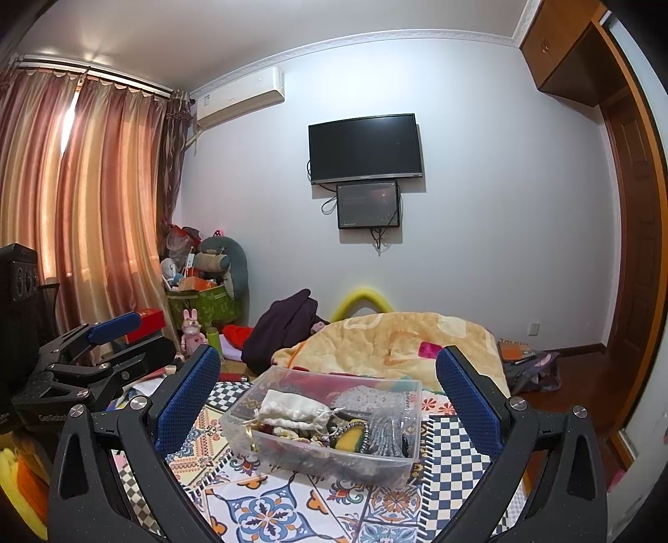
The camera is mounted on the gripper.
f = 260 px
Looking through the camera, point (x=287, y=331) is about 102.3 cm away.
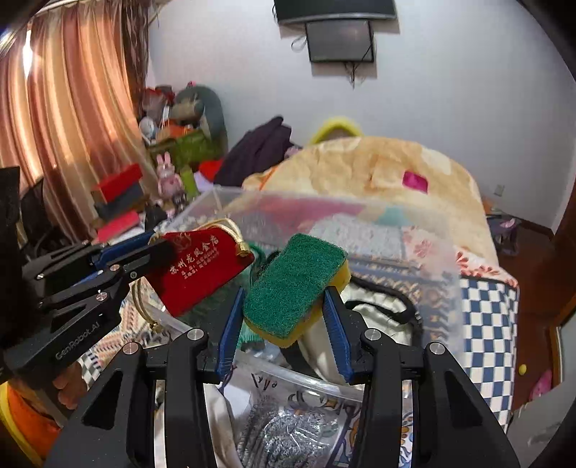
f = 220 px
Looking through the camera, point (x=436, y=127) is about 103.0 cm away.
